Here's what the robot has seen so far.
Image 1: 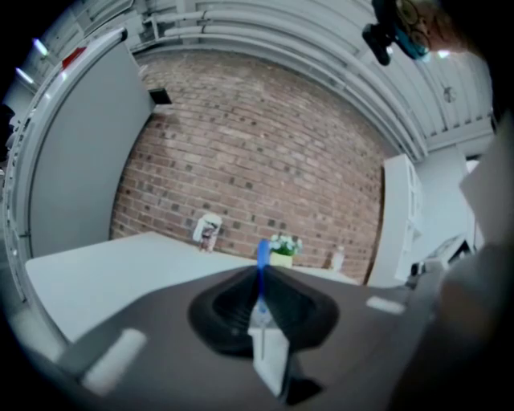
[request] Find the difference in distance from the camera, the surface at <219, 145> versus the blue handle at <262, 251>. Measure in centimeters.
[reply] Estimated 52.2 centimeters.
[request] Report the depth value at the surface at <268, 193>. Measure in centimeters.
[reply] Estimated at 68.9 centimeters.
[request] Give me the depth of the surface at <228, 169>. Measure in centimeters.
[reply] 65.0 centimeters, roughly.
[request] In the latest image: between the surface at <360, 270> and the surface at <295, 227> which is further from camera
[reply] The surface at <360, 270> is the farther one.
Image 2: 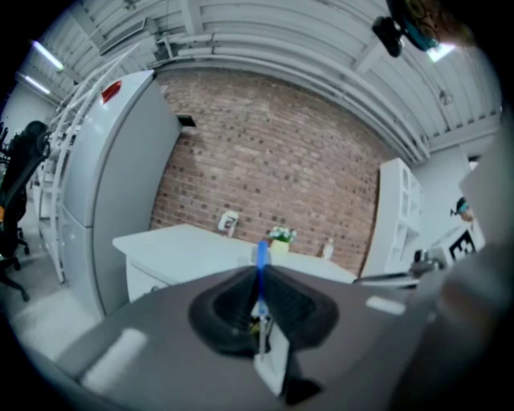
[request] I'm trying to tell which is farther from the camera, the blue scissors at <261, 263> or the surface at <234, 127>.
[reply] My answer is the surface at <234, 127>.
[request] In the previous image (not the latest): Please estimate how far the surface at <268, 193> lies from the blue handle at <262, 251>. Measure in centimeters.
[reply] Roughly 58.1 centimeters.
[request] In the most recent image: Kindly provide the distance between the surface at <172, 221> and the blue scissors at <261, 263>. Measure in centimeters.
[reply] approx 99.0 centimeters
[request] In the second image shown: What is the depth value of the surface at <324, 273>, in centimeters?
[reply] Roughly 57.5 centimeters.
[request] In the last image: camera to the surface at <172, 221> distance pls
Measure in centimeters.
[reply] The depth is 83.9 centimeters.
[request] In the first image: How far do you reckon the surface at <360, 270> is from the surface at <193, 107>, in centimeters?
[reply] Best guess: 188.5 centimeters.
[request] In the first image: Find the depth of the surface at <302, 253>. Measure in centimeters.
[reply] About 71.7 centimeters from the camera.
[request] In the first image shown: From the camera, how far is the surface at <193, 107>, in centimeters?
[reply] It's roughly 61.8 centimeters from the lens.
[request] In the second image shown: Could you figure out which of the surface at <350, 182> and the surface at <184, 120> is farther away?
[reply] The more distant is the surface at <350, 182>.
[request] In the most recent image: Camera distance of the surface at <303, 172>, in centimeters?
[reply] About 96.3 centimeters from the camera.
